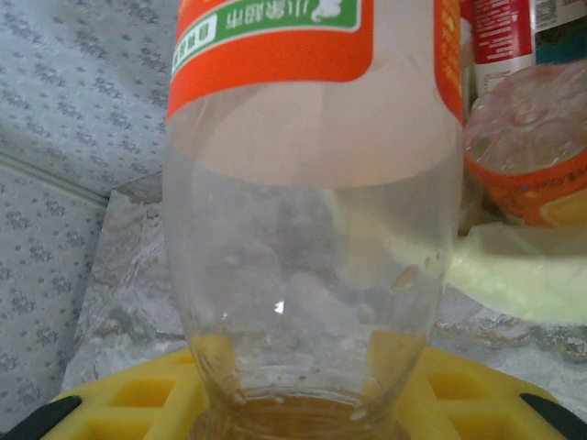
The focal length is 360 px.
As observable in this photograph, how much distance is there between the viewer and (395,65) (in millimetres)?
61

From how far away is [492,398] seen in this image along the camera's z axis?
61 millimetres

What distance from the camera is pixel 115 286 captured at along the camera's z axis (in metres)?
0.775

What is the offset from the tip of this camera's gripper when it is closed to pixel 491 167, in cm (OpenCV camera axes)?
(8.8, -5.9, 6.8)

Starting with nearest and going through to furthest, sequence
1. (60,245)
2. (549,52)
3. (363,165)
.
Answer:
(363,165) < (549,52) < (60,245)

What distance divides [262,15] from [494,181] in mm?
140

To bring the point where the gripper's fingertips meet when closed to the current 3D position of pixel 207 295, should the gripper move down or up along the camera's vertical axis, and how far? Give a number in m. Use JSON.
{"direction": "up", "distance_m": 0.022}

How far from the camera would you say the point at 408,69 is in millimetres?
62

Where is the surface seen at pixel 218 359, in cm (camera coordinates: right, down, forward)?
(-1.3, 2.4, 6.2)

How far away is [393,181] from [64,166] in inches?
37.87

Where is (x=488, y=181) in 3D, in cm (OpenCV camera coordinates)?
(8.9, -1.8, 16.4)

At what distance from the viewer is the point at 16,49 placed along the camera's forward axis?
1.748 ft

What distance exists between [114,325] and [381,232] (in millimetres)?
798

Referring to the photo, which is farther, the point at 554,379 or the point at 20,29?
the point at 20,29

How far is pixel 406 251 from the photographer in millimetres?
63

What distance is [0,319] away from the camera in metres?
0.728

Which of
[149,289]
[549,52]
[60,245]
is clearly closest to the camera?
[549,52]

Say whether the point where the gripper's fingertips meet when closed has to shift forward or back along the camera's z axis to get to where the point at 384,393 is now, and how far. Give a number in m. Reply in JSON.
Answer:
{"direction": "back", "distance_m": 0.033}

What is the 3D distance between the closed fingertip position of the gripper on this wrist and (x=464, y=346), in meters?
0.366

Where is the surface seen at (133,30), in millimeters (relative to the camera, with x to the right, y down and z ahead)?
(-226, -266, 496)

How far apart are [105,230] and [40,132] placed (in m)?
0.262

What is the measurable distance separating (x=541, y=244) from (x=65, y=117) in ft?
2.571

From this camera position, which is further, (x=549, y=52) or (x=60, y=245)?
(x=60, y=245)

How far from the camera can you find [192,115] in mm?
67

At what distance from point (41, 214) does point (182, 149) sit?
0.951 m

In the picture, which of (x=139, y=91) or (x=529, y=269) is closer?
(x=529, y=269)

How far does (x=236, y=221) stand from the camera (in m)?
0.061
